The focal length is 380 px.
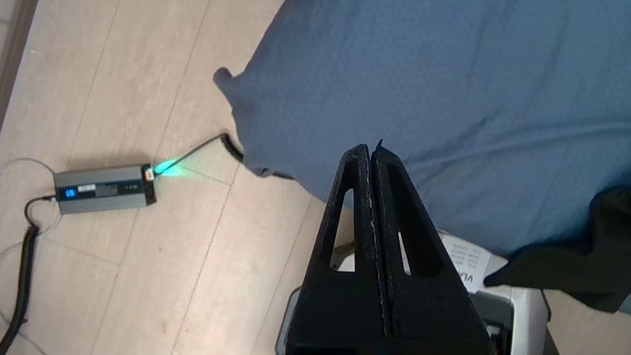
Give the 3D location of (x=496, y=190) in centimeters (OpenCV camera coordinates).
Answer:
(18.4, 1.3, 36.7)

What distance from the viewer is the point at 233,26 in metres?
0.972

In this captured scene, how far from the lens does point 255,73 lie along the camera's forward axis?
0.375 meters

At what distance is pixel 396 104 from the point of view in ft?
1.141

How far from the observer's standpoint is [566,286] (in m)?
0.382

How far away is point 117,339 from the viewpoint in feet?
3.622

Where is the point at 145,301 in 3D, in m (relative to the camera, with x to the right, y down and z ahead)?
(-0.481, 0.350, 1.082)

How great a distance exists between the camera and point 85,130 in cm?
103.5

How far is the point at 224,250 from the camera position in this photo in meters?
1.043

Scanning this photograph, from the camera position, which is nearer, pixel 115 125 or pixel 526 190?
pixel 526 190

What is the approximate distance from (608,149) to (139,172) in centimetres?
98.1

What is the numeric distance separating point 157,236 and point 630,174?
1.042 m

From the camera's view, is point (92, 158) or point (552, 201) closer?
point (552, 201)

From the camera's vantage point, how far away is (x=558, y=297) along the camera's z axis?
981 millimetres

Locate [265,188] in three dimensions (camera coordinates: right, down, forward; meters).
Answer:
(-0.134, 0.029, 1.013)

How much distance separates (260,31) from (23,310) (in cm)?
104.1

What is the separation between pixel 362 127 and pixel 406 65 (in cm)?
7.0

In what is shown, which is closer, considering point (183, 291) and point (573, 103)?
point (573, 103)

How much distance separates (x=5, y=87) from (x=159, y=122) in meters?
0.417

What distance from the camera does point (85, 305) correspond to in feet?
3.607

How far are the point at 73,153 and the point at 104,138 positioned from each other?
0.098 meters
